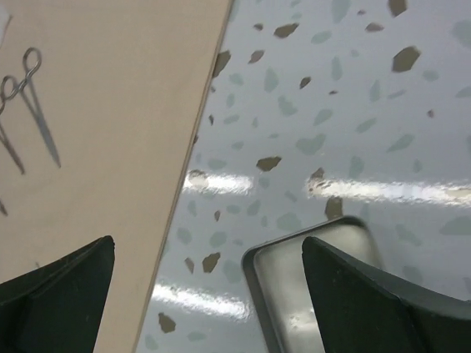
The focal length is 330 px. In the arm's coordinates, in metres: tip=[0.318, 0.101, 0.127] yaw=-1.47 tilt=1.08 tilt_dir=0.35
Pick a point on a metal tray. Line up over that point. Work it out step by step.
Metal tray: at (273, 267)
Where the gripper would land: (272, 248)
Offset right in the image ≈ 0.001 m
Offset up in the image ≈ -0.014 m
Image right, in the arm's axes = (cos(yaw), sin(yaw)) = (cos(-1.47), sin(-1.47)) = (0.101, -0.995)
Image up, in the arm's axes = (-sin(yaw), cos(yaw)) = (0.995, 0.101)
Move = offset right × image right + offset up × image up = 0.001 × (0.101, -0.995) + (-0.014) × (0.995, 0.101) = (-0.014, -0.002) m
New position = tip + move = (0.318, 0.101) + (-0.014, -0.002) = (0.304, 0.099) m
Length of the move = √((-0.014)² + (-0.002)²) = 0.014 m
Lined up before the move (within 0.02 m)? 0.014 < 0.02, so yes
